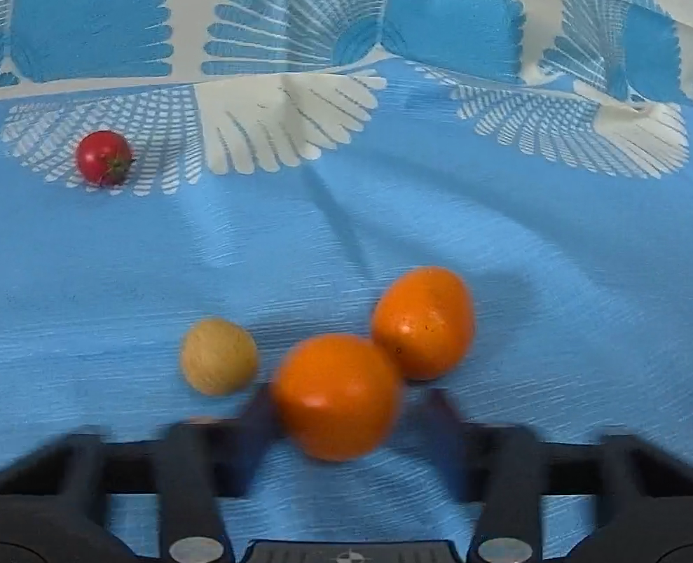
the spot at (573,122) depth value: 364 mm
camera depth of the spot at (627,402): 168 mm
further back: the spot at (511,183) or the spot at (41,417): the spot at (511,183)
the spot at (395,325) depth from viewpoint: 171 mm
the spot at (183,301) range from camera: 192 mm
